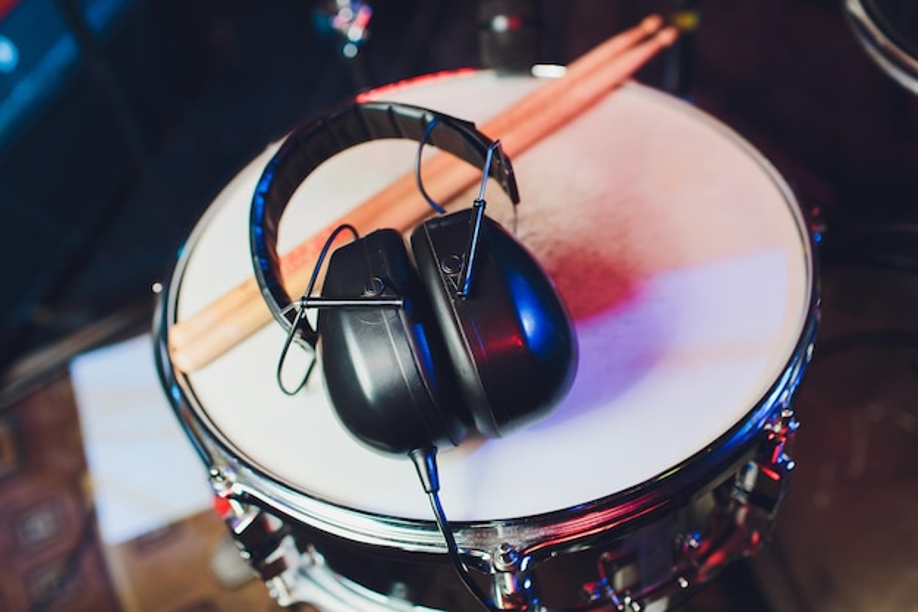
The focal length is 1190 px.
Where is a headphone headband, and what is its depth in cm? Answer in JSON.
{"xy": [335, 143], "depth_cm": 67.2}
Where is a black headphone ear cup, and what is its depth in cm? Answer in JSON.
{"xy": [496, 325], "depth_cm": 56.9}
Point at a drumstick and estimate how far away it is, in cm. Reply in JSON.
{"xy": [437, 178], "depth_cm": 73.4}
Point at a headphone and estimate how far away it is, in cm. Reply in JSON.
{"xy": [420, 298], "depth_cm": 58.3}
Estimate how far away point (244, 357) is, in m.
0.679
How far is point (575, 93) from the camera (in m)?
0.792
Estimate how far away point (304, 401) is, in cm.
65.4
